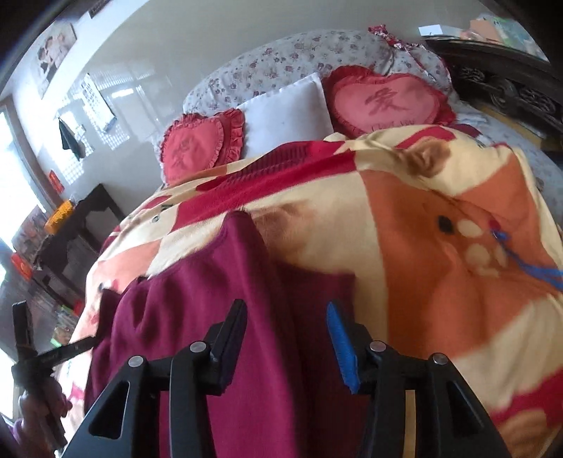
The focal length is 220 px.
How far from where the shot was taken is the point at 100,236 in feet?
5.56

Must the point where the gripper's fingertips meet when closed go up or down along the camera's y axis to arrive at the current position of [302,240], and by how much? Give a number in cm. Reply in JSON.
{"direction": "up", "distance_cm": 4.6}

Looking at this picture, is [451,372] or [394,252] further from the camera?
[394,252]

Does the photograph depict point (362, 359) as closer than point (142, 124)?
Yes

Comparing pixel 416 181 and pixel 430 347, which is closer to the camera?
pixel 430 347

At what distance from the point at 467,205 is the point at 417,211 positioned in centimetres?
12.1

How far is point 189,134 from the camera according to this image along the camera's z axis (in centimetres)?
66.8

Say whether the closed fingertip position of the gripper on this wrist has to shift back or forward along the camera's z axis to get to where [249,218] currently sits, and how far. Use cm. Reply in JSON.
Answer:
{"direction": "forward", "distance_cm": 3.9}

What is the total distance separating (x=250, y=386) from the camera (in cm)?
13.7

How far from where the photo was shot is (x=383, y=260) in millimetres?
172

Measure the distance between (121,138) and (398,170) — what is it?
1.65 metres

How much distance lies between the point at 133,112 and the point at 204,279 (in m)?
1.46

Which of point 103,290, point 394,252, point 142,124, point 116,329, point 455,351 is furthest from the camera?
point 142,124

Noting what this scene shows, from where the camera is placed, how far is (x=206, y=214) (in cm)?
31.4

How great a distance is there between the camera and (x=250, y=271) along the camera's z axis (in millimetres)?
144

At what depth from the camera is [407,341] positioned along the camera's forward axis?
0.14 metres

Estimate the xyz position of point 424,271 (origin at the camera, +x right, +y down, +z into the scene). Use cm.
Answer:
(12.1, 1.8, 15.7)

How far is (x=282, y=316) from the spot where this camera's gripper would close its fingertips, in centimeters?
0.7

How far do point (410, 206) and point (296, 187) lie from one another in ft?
0.47

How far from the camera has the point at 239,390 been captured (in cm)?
13.8

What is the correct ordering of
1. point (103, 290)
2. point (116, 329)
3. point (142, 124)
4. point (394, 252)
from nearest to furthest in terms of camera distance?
point (394, 252) < point (116, 329) < point (103, 290) < point (142, 124)

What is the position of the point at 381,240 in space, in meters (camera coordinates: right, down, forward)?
(0.088, -0.008, 0.181)

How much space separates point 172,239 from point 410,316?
0.34 metres

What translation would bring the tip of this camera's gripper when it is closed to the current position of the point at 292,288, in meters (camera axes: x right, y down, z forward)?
(0.006, -0.008, 0.031)

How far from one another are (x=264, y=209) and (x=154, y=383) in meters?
0.22

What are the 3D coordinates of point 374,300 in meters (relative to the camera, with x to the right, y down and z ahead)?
(0.075, 0.041, 0.163)

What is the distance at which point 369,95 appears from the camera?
517 millimetres
